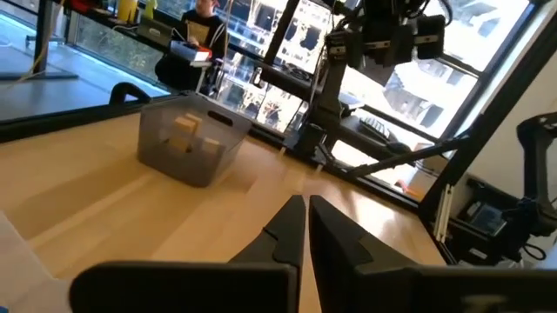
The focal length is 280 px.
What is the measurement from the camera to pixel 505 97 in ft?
2.125

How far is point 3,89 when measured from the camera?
88.10 inches

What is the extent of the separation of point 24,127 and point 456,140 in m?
0.853

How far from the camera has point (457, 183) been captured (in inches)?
28.67

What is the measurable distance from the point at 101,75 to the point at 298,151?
3663 mm

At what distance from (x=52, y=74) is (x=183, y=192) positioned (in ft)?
11.162

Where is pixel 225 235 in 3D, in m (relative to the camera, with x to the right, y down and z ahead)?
(-0.080, 0.110, 0.404)

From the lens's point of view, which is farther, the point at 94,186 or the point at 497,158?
the point at 497,158

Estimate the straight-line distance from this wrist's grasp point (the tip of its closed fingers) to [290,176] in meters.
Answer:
0.551

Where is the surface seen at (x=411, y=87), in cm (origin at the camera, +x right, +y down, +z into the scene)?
(166.6, -91.9, 358.8)

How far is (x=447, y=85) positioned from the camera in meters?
3.455

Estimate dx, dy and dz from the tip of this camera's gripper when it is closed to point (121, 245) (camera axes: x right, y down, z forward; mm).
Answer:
(-190, 78, 204)

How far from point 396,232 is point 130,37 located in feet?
7.332

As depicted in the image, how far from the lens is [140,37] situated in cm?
203.0

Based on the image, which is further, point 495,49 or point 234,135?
point 495,49

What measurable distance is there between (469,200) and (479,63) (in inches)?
64.54

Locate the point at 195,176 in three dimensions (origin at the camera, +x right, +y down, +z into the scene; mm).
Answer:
(-137, 27, 448)

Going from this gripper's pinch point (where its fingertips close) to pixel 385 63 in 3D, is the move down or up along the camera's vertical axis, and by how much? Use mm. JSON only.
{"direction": "up", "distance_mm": 189}

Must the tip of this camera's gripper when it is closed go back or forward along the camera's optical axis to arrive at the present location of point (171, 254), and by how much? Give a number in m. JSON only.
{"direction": "forward", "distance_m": 0.226}

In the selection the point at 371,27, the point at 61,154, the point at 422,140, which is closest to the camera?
the point at 61,154

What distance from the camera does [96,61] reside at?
3.810 m

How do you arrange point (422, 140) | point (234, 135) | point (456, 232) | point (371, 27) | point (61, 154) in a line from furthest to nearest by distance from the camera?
point (422, 140), point (456, 232), point (234, 135), point (371, 27), point (61, 154)

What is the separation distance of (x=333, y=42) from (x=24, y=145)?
1.802ft

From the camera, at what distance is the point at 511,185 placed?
310.0cm

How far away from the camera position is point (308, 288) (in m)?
0.381

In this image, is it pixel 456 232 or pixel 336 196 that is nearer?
pixel 336 196

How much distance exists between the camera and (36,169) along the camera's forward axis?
0.355 meters
